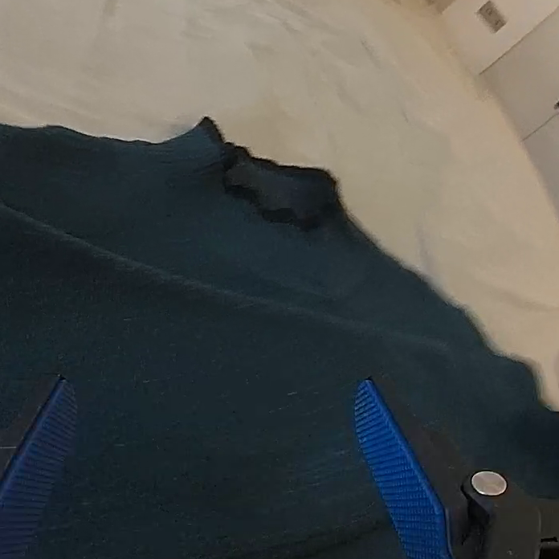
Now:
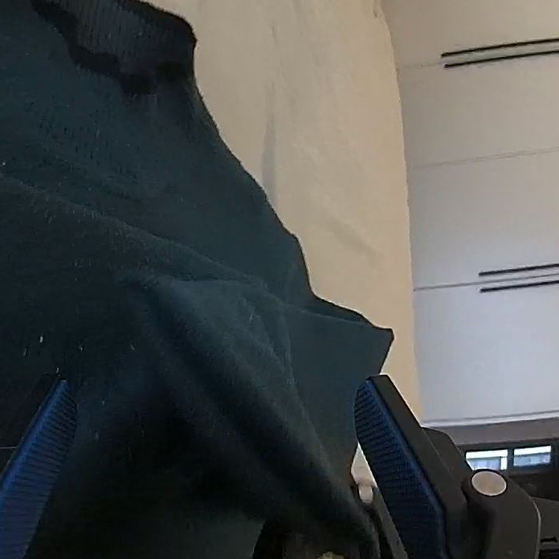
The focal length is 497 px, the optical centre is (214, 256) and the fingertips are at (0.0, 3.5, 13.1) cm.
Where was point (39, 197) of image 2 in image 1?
[272, 305]
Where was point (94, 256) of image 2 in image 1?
[318, 338]
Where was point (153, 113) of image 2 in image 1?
[327, 240]
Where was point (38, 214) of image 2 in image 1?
[275, 315]
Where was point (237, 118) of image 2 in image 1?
[391, 231]
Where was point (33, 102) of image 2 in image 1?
[249, 247]
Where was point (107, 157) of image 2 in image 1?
[304, 276]
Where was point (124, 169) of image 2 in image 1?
[319, 282]
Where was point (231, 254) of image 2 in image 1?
[414, 327]
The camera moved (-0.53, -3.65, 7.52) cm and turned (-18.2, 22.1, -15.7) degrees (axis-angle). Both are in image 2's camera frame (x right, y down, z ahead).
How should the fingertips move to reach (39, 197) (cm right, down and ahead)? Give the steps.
Match in image 1: (272, 305)
Lens distortion: small
Corrected for the turn = (272, 305) rotated by (18.2, -22.1, 15.7) degrees = (83, 131)
Disparity in y = 131 − 197 = -66 px
Pixels from centre = 131 − 256 = -125 px
Depth = (focal length × move down − pixels from centre × move ahead) ÷ disparity = (497 × (-3.65) − (-125) × 7.52) ÷ (-66) = (-1814.05 − (-940)) ÷ (-66) = -874.05 ÷ (-66) = 13.2 cm
Right of the camera ≈ -4.9 cm
Down from the camera ≈ -1.6 cm
Offset = (right, down, depth) − fingertips = (-4.9, -1.6, 13.2) − (0.0, 3.5, 13.1) = (-4.9, -5.1, 0.1) cm
Would closing now pinch that exact spot? no
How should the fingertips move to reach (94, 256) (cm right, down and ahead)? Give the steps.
Match in image 1: (318, 338)
Lens distortion: small
Corrected for the turn = (318, 338) rotated by (18.2, -22.1, 15.7) degrees = (121, 177)
Disparity in y = 177 − 256 = -79 px
Pixels from centre = 177 − 256 = -79 px
Depth = (focal length × move down − pixels from centre × move ahead) ÷ disparity = (497 × (-3.65) − (-79) × 7.52) ÷ (-79) = (-1814.05 − (-594.08)) ÷ (-79) = -1219.97 ÷ (-79) = 15.4 cm
Right of the camera = (x − centre x) × depth ÷ focal length = (94 − 214) × 15.4 ÷ 497 = -3.7 cm
Down from the camera = (y − centre y) × depth ÷ focal length = (256 − 256) × 15.4 ÷ 497 = 0.0 cm
Offset = (right, down, depth) − fingertips = (-3.7, 0.0, 15.4) − (0.0, 3.5, 13.1) = (-3.7, -3.5, 2.3) cm
Would closing now pinch that exact spot? no
